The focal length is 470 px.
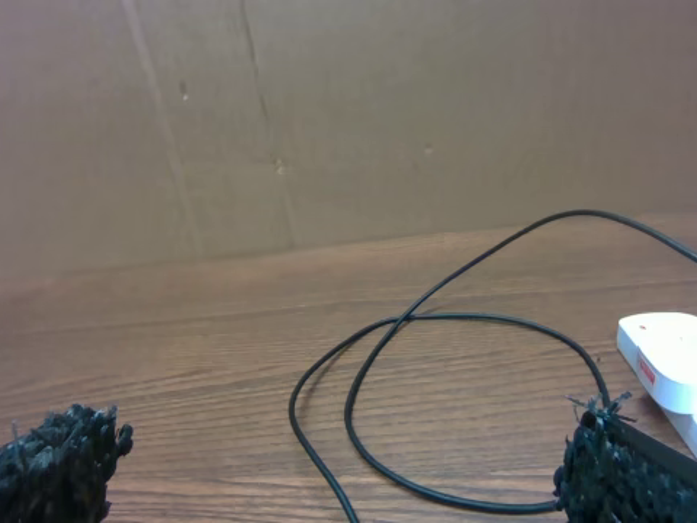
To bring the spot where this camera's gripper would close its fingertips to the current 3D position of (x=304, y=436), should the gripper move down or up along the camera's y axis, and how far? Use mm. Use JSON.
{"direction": "down", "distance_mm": 90}

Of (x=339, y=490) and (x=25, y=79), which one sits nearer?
(x=339, y=490)

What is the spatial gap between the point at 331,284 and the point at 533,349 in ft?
0.787

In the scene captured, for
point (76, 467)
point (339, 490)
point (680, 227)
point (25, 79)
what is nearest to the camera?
point (76, 467)

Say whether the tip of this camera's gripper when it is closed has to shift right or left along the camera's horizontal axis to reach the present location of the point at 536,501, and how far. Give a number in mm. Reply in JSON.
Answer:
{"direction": "right", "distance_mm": 108}

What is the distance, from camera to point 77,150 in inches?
25.08

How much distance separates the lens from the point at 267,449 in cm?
33.7

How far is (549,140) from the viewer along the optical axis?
1.845ft

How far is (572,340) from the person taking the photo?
384 millimetres

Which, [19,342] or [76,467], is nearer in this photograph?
[76,467]

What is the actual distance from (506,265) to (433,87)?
8.77 inches

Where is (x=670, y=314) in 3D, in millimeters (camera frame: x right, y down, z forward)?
(243, 40, 354)

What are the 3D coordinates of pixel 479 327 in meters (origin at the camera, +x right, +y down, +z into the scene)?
(0.118, 0.059, 0.425)

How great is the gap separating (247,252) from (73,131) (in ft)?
0.920

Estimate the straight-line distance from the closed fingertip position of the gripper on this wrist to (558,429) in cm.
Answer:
26.7

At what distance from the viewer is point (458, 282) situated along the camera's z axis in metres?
0.504

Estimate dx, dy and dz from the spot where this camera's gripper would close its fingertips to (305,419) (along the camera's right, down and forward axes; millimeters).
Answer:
(-32, 86, 264)

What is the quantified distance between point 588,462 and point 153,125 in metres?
0.639

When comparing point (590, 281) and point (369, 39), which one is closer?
point (590, 281)

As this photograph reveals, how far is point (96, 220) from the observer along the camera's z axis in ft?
2.226

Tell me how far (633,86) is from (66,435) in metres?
0.622

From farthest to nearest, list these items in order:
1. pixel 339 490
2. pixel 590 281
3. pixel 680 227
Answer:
pixel 680 227 → pixel 590 281 → pixel 339 490

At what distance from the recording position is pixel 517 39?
20.43 inches

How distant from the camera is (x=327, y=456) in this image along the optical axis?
0.323 metres

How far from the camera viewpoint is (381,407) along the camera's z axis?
0.357 meters

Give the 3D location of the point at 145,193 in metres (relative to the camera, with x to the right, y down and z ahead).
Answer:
(-0.282, -0.094, 0.653)

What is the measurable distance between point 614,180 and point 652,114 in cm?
8.3
